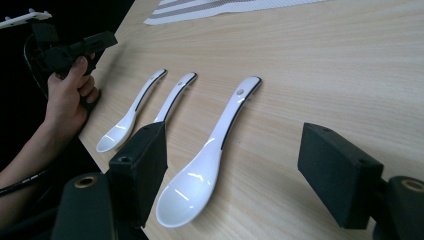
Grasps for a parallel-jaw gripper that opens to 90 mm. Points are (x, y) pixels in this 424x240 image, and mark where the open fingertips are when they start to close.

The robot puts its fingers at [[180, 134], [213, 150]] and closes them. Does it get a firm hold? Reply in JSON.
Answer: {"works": false, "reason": "finger_hits_object"}

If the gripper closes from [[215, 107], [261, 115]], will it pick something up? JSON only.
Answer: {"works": false, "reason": "off_balance"}

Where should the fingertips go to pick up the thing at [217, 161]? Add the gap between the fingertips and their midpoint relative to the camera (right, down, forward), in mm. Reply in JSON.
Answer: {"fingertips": [[205, 138], [241, 163]], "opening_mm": 46, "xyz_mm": [9, 23, 175]}

